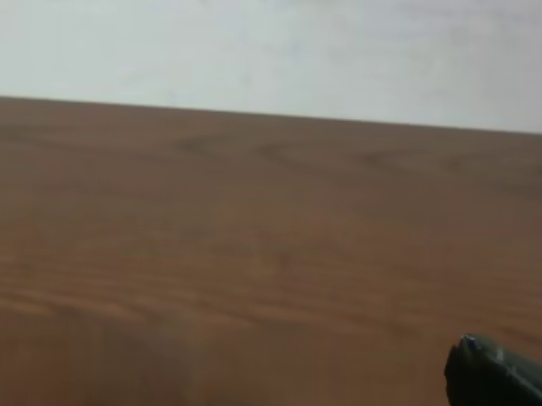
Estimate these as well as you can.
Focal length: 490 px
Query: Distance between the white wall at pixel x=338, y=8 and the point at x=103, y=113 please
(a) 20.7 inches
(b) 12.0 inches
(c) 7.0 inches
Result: (b) 12.0 inches
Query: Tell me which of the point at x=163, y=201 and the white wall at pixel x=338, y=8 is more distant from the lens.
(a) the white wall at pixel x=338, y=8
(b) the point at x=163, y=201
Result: (a) the white wall at pixel x=338, y=8
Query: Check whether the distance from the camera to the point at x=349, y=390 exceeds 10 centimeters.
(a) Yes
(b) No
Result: (a) Yes
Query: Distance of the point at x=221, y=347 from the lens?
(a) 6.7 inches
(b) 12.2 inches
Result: (b) 12.2 inches
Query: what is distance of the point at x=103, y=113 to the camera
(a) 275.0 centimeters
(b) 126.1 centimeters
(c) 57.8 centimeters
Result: (c) 57.8 centimeters
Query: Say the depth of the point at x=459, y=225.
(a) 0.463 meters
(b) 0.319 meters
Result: (a) 0.463 meters
